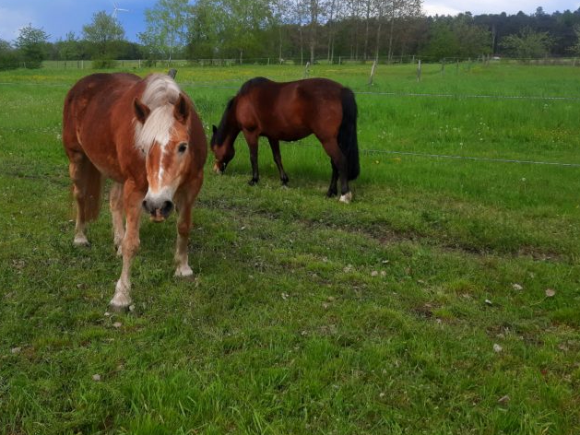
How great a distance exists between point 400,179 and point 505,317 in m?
4.96

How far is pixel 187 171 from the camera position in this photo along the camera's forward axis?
4917 mm

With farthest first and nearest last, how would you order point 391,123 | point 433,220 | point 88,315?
point 391,123 → point 433,220 → point 88,315

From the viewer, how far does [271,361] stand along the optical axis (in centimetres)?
405

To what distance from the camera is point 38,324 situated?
4.34 metres

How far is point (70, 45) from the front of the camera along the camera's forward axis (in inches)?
2519

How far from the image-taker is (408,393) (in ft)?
12.5

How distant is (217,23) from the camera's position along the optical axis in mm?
64483

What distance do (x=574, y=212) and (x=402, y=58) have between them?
163 feet

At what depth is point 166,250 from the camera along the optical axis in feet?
20.8

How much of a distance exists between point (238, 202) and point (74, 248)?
3144mm

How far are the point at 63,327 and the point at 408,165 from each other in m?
7.79

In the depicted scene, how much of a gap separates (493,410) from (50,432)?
108 inches

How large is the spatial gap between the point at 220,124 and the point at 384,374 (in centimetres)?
765

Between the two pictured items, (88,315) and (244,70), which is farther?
(244,70)

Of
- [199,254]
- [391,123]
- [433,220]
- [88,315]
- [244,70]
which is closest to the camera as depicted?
[88,315]

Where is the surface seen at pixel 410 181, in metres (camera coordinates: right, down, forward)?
(2.13, -0.68, 9.78)

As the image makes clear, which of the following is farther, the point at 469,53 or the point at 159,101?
the point at 469,53

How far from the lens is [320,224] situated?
309 inches

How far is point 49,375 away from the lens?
12.0ft

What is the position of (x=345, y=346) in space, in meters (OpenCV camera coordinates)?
(0.42, 1.01, 4.42)

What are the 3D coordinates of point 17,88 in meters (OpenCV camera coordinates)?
(-13.61, -6.41, 24.54)

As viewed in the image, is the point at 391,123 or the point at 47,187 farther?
the point at 391,123
